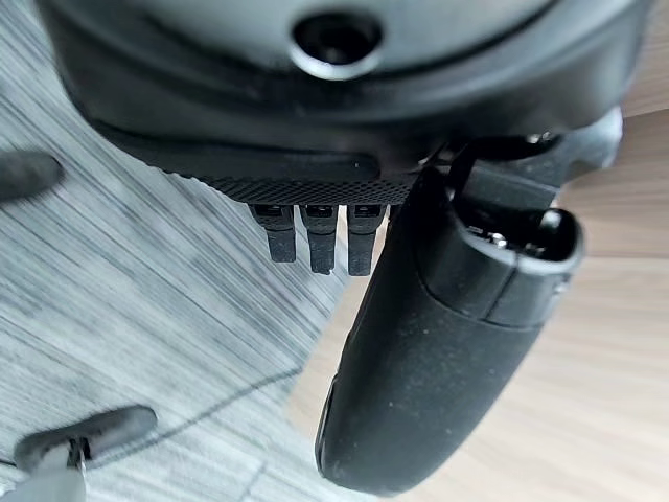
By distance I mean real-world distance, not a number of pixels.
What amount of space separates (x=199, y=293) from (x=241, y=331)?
0.115 m

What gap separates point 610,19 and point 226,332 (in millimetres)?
666

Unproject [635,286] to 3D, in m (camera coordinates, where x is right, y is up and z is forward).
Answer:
(0.329, -0.027, 0.366)

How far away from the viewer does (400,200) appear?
0.090 metres

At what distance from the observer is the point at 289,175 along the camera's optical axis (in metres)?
0.066

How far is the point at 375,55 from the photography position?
0.140ft

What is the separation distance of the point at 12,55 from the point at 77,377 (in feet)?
1.542

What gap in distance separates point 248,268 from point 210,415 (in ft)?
0.969

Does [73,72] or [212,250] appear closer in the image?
[73,72]

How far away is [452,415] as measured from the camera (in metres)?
0.066

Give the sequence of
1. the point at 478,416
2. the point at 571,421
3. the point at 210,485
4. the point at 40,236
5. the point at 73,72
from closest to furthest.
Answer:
the point at 73,72, the point at 478,416, the point at 571,421, the point at 40,236, the point at 210,485

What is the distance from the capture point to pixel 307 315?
72.7 centimetres

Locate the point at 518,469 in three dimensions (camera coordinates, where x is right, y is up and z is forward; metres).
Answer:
(0.185, -0.227, 0.349)

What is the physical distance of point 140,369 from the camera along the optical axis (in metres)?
0.543

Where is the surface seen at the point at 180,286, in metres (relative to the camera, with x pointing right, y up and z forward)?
(-0.303, -0.042, 0.565)

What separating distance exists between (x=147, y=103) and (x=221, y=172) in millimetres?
17

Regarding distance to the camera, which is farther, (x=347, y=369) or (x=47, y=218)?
(x=47, y=218)

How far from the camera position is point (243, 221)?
2.036 feet

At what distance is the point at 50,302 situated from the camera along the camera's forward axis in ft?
1.545

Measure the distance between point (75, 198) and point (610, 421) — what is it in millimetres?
737

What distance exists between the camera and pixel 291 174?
65 mm

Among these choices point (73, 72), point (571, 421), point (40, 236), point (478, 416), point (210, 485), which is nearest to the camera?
point (73, 72)

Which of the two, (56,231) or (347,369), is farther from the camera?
(56,231)
